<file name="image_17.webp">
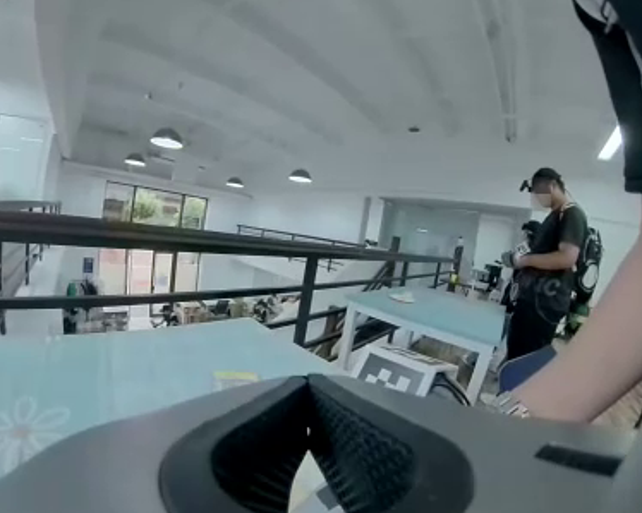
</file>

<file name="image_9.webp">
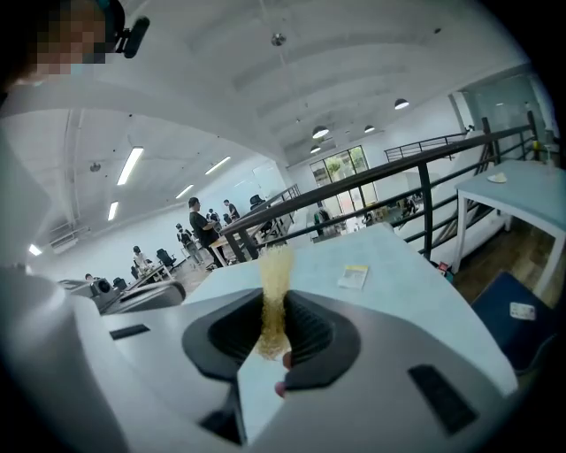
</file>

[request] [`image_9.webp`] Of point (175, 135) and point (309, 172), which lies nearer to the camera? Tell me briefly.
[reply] Point (175, 135), I think.
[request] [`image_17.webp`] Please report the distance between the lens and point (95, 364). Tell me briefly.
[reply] Somewhere near 0.39 m.
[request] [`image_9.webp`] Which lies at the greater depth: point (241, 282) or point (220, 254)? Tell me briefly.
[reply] Point (220, 254), I'd say.
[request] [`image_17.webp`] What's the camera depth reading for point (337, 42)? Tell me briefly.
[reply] About 2.75 m from the camera.
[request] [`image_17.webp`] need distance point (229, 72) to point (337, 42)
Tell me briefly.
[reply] About 1.78 m apart.
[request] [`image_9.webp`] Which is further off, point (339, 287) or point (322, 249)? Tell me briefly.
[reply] Looks like point (322, 249).
